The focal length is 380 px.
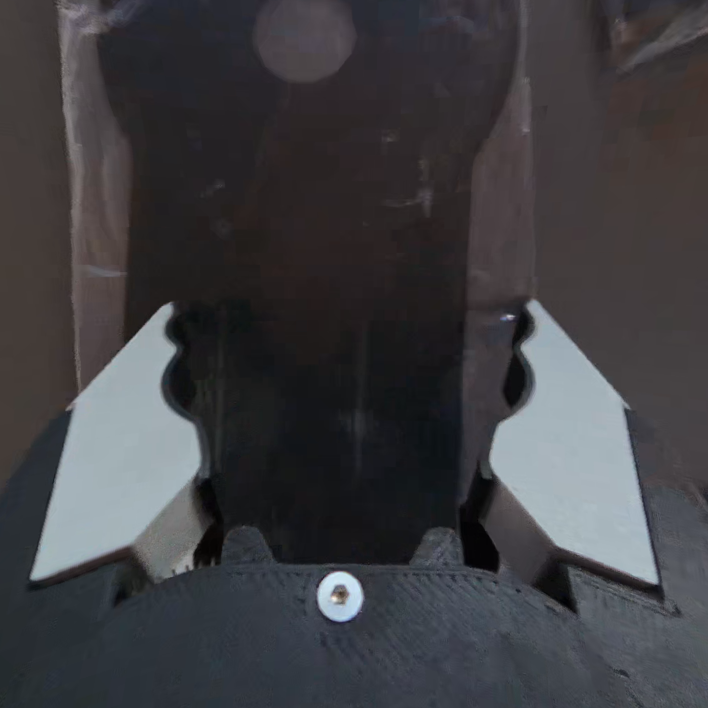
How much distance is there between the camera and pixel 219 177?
143 mm

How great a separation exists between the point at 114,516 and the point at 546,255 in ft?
0.49

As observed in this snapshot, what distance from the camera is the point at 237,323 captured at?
14.7cm

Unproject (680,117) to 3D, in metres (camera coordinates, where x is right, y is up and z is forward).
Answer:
(0.120, 0.088, 0.136)

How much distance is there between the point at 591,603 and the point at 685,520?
24 millimetres

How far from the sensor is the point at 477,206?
141 mm

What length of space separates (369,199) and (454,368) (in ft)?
0.24

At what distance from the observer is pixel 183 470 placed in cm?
7.2

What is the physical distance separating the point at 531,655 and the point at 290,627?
1.13 inches

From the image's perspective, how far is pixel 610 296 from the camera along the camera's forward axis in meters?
0.14

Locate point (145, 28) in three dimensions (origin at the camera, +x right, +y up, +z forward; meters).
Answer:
(-0.080, 0.127, 0.139)

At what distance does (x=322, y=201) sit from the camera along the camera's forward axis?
0.14 metres

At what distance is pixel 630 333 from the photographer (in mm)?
142

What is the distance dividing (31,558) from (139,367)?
0.151ft

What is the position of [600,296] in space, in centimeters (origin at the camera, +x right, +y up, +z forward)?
(9.2, 2.2, 14.2)

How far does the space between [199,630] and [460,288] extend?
12.6 cm

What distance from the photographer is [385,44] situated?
13.7cm

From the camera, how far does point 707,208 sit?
0.14 m
